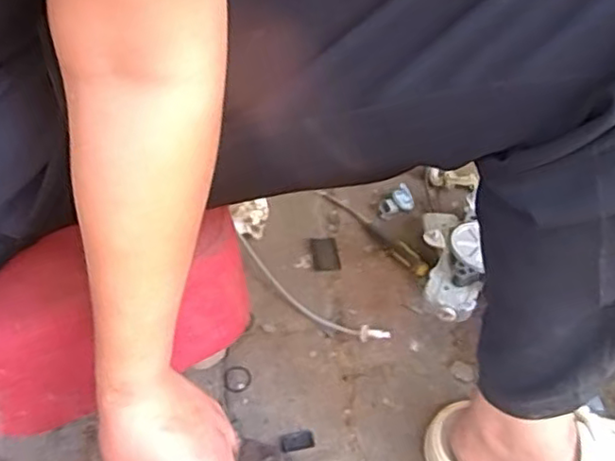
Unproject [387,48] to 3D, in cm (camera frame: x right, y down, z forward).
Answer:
(3.7, -8.4, 29.4)

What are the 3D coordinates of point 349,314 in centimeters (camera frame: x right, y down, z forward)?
(4.4, 8.9, 68.0)

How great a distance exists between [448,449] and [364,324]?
15.6 cm

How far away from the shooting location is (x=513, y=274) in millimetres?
372

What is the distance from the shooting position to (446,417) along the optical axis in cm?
57.8

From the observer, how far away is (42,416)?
53.6 cm

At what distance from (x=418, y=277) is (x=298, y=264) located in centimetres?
13.3

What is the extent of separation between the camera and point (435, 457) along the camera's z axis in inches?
22.24

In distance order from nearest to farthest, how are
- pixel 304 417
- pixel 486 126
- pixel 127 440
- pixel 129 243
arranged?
pixel 486 126 → pixel 129 243 → pixel 127 440 → pixel 304 417

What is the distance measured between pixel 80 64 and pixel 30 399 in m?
0.320

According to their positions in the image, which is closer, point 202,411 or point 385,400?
point 202,411

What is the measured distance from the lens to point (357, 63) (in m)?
0.299

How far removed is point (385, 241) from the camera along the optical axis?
2.404 ft

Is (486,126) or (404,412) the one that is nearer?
(486,126)

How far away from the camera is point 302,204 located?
76.6cm

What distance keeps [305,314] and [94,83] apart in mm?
428

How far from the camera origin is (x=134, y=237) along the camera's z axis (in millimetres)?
332

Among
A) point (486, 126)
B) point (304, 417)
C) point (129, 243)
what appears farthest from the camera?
point (304, 417)

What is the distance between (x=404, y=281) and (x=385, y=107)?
419 mm

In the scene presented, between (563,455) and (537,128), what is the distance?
0.298 metres

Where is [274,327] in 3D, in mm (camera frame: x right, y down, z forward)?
(-35, 102, 673)

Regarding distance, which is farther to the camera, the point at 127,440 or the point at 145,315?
the point at 127,440

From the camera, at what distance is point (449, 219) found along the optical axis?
2.367 ft
